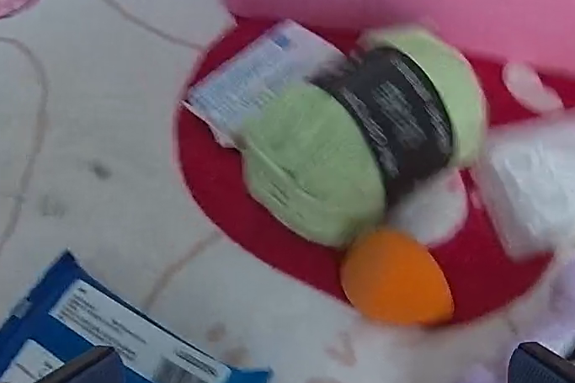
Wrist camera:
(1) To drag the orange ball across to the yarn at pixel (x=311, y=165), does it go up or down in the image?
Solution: Up.
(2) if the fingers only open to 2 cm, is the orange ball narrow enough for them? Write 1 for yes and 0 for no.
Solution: 0
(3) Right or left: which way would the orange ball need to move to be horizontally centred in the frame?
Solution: Left.
